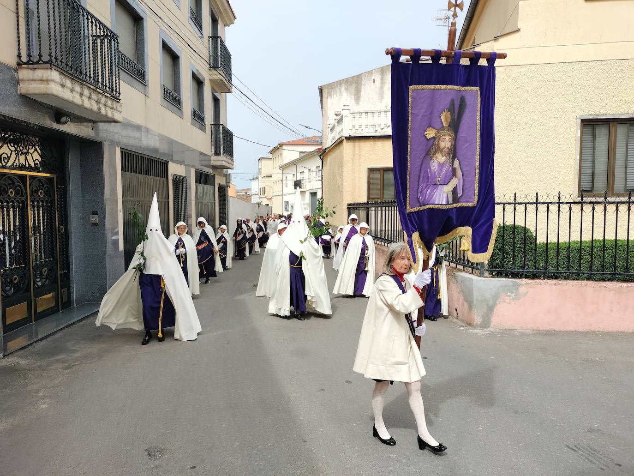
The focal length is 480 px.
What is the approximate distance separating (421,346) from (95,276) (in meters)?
6.51

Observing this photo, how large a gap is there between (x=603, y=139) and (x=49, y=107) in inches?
405

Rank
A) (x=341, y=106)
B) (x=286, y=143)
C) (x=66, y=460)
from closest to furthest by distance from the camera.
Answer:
(x=66, y=460) < (x=341, y=106) < (x=286, y=143)

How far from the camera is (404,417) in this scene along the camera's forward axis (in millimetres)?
4465

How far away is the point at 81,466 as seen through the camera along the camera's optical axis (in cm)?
365

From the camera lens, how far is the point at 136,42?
12062 mm

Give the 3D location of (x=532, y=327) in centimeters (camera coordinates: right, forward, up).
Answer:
(334, 745, -138)

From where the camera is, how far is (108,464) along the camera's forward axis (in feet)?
12.0

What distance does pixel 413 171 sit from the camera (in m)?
4.28

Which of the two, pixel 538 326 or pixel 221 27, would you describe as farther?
pixel 221 27

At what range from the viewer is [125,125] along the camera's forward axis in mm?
10664

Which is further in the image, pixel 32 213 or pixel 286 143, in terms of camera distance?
pixel 286 143

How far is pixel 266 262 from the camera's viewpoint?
11.3 meters

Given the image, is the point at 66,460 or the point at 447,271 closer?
the point at 66,460

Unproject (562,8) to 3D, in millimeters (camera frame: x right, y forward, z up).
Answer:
(4990, 9758, 4667)

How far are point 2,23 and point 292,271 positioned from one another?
5.70m

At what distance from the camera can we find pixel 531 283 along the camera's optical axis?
737 centimetres

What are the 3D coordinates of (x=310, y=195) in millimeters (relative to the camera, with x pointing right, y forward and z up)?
(-634, 45531, 4023)

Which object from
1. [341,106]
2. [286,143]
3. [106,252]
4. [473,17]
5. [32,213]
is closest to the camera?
[32,213]

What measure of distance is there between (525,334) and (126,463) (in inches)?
231

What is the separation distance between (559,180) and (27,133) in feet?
32.4

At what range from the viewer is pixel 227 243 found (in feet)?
53.8

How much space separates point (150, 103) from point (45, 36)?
475cm
